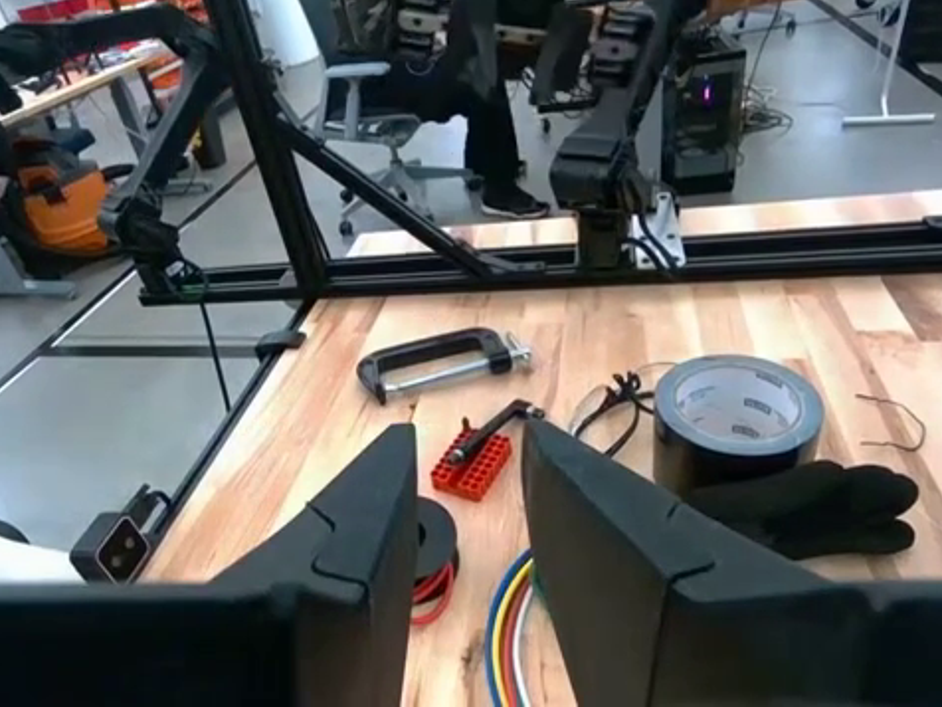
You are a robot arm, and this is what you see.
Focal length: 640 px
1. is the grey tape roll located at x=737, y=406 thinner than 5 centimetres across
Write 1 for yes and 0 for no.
0
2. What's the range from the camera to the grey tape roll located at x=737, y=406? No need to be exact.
49 centimetres.
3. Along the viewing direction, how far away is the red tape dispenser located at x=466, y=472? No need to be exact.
53 centimetres.
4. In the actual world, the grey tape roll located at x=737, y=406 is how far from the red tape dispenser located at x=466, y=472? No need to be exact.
22 centimetres.
